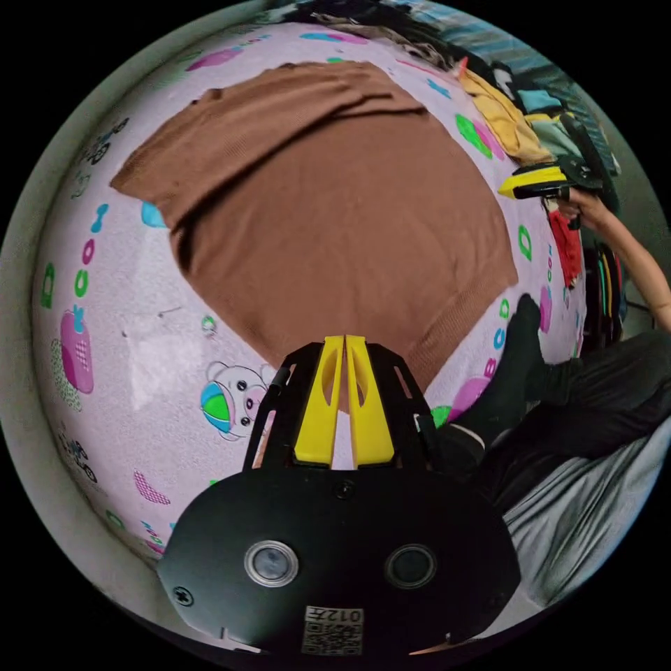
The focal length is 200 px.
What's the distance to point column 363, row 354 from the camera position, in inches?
4.2 inches
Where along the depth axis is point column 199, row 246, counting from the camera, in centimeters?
17.1 centimeters
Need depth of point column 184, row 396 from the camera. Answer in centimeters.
20.2 centimeters
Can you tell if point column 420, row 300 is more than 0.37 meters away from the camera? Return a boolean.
False
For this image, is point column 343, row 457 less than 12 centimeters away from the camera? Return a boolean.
False
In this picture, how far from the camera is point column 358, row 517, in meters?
0.040 meters
